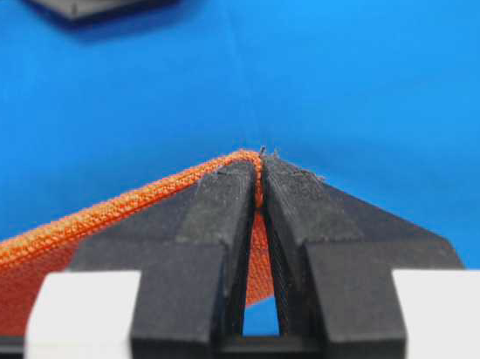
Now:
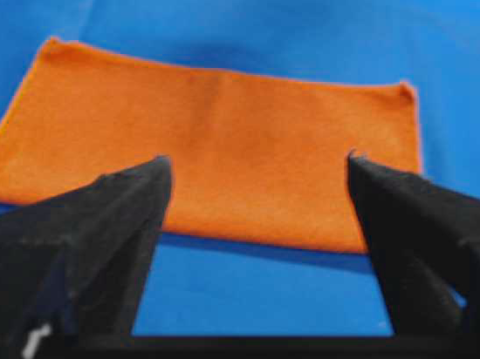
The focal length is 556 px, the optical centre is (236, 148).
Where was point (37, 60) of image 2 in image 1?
out of view
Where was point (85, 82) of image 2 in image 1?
out of view
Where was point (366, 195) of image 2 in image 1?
on the gripper
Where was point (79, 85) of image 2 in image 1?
out of view
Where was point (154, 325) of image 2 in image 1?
out of view
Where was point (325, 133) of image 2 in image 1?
out of view
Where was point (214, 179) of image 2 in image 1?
out of view
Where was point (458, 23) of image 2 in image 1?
[330, 133]
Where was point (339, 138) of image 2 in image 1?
out of view
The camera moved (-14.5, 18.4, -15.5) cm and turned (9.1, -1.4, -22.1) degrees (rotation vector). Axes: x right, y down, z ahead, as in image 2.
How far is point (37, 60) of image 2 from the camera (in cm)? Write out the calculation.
Same point in image 1: out of view, so can't triangulate
Estimated depth: about 43.6 cm
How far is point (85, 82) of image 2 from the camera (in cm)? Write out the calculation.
Same point in image 1: out of view, so can't triangulate
Estimated depth: about 43.0 cm
